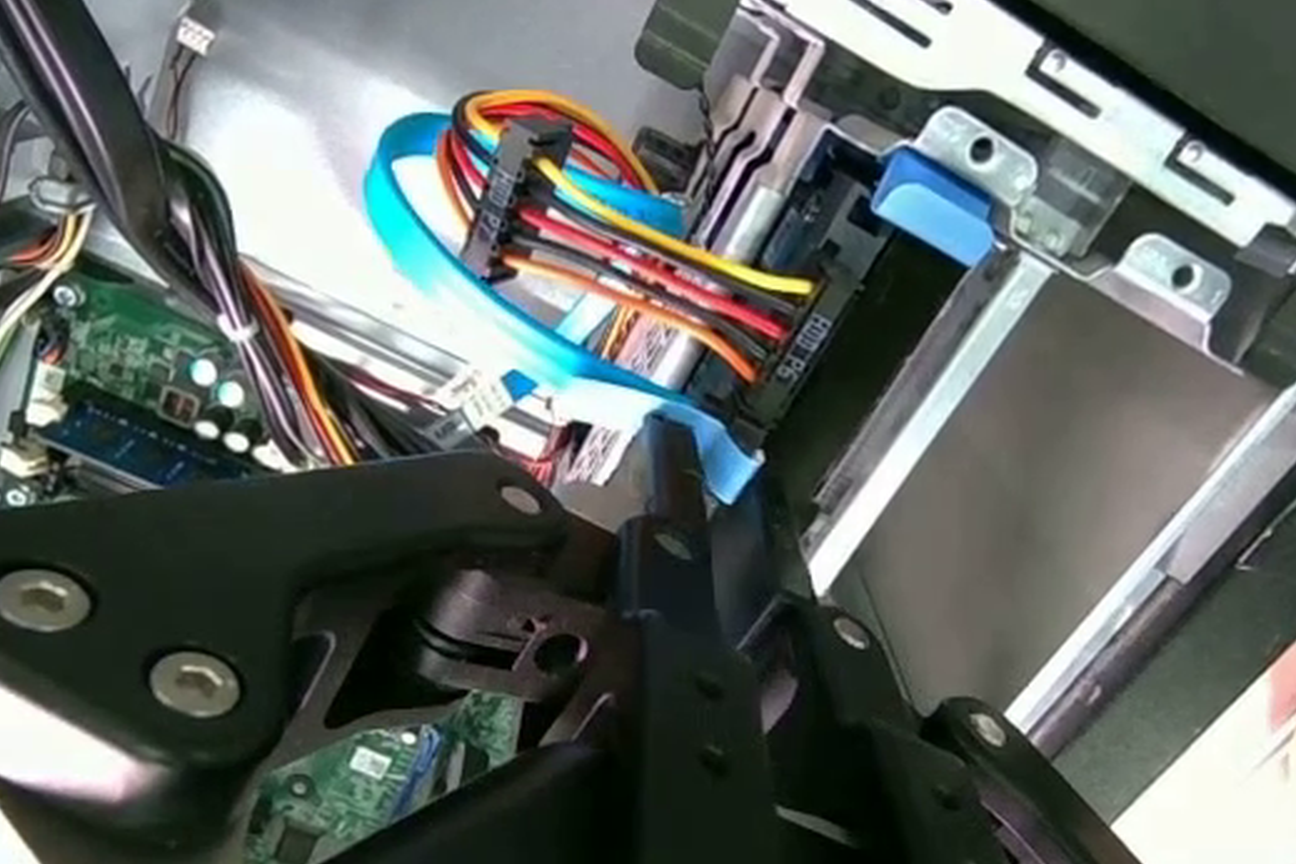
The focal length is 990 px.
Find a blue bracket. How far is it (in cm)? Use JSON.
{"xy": [922, 201], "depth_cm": 13.2}
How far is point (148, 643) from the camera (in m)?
0.07
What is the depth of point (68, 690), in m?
0.06
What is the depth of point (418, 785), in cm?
35.0
